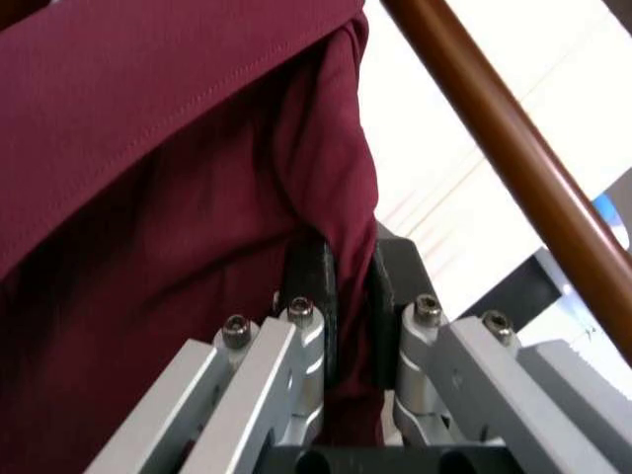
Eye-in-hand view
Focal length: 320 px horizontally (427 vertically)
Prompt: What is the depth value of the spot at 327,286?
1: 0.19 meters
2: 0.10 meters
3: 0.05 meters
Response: 2

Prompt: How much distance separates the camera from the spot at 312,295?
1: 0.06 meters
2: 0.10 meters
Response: 2

